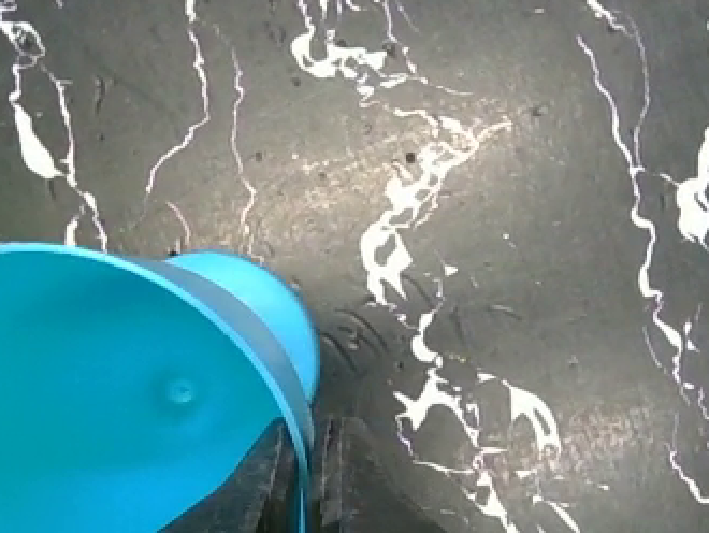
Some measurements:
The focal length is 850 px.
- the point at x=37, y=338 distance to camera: 16.8 centimeters
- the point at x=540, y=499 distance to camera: 28.9 centimeters
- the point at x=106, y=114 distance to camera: 29.1 centimeters
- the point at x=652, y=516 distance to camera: 28.9 centimeters
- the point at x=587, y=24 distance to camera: 28.9 centimeters
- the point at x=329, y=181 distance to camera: 29.0 centimeters
